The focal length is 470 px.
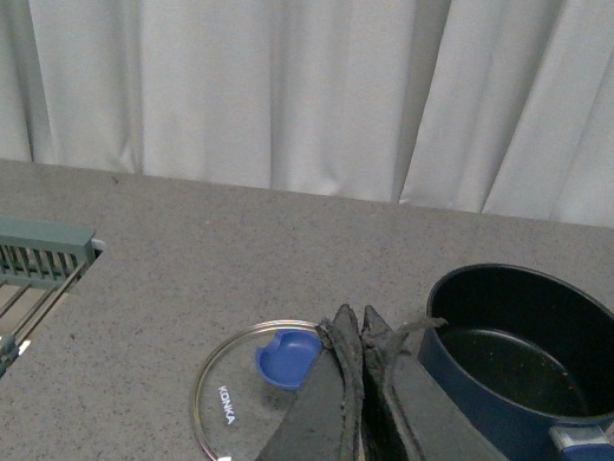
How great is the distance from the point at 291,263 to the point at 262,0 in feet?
1.064

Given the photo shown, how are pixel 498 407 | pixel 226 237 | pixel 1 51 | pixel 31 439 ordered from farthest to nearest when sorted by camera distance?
1. pixel 1 51
2. pixel 226 237
3. pixel 31 439
4. pixel 498 407

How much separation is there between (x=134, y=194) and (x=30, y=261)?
0.164 metres

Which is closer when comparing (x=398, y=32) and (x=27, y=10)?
(x=398, y=32)

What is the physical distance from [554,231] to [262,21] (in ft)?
1.641

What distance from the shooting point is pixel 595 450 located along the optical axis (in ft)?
0.990

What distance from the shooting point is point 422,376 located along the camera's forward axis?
7.7 centimetres

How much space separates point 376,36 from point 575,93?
26.1 centimetres

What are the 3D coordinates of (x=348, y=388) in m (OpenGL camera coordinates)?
(0.007, -0.025, -0.074)

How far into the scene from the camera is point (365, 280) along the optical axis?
21.93 inches

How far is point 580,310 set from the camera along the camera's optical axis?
1.413 feet

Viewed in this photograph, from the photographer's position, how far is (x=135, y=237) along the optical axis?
60.3cm

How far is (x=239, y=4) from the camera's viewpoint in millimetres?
583

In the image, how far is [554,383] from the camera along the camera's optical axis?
444 mm

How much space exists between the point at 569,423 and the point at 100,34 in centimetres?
67.9

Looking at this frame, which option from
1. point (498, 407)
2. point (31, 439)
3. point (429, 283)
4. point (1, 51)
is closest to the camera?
point (498, 407)

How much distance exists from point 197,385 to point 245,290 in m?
0.139

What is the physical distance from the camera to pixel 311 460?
0.199ft

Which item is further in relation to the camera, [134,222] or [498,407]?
[134,222]

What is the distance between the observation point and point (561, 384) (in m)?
0.443

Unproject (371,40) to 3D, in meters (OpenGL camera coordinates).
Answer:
(0.080, 0.235, -0.587)

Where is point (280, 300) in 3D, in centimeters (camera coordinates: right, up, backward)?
(-2.9, -7.8, -52.0)

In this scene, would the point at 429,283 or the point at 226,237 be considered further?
the point at 226,237
